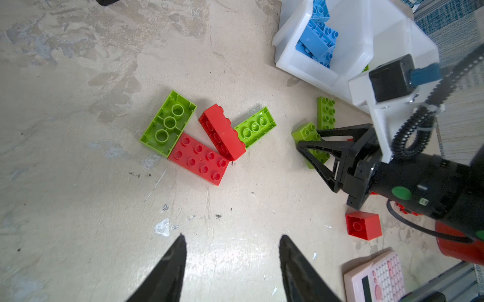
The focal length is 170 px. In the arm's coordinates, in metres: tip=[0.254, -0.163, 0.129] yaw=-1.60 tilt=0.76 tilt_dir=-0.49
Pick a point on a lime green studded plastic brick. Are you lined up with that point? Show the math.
Lime green studded plastic brick: pixel (165, 129)
Going straight down, the gripper lands at: (192, 211)
Gap right in the picture ≈ -0.035 m
Gap up in the picture ≈ 0.084 m
Picture right, in the arm's axes = (cos(yaw), sin(yaw)) = (cos(-1.60), sin(-1.60)) = (-0.029, -1.000)
Picture up, in the arm's axes = (-sin(yaw), cos(yaw)) = (1.000, -0.029)
Move = gap right * picture right + gap up * picture up = -0.035 * (-0.029, -1.000) + 0.084 * (1.000, -0.029) = (0.085, 0.033) m
New position = tip + move = (0.254, -0.163) + (0.085, 0.033) = (0.339, -0.130) m
Length of the move = sqrt(0.085^2 + 0.033^2) = 0.091 m
Lined up (within 0.02 m)? 0.091 >= 0.02, so no
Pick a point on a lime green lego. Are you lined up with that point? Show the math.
Lime green lego: pixel (306, 133)
Going straight down, the gripper lands at: (192, 211)
Gap right in the picture ≈ 0.172 m
Gap up in the picture ≈ 0.101 m
Picture right, in the arm's axes = (cos(yaw), sin(yaw)) = (cos(-1.60), sin(-1.60)) = (-0.029, -1.000)
Picture up, in the arm's axes = (-sin(yaw), cos(yaw)) = (1.000, -0.029)
Move = gap right * picture right + gap up * picture up = 0.172 * (-0.029, -1.000) + 0.101 * (1.000, -0.029) = (0.096, -0.175) m
New position = tip + move = (0.254, -0.163) + (0.096, -0.175) = (0.350, -0.338) m
Length of the move = sqrt(0.096^2 + (-0.175)^2) = 0.200 m
Lined up (within 0.02 m)? 0.200 >= 0.02, so no
